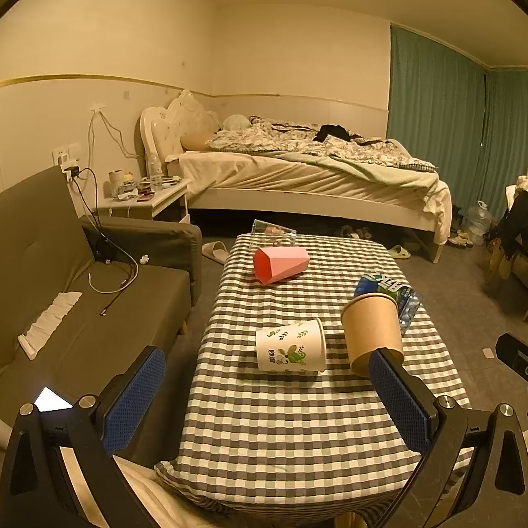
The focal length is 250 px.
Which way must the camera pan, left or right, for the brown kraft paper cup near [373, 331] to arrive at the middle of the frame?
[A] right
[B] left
[A] right

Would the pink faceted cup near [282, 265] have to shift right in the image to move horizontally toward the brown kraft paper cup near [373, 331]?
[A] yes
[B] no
[A] yes

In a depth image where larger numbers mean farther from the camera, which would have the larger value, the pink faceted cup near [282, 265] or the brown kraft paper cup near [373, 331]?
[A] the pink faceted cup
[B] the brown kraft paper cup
[A] the pink faceted cup

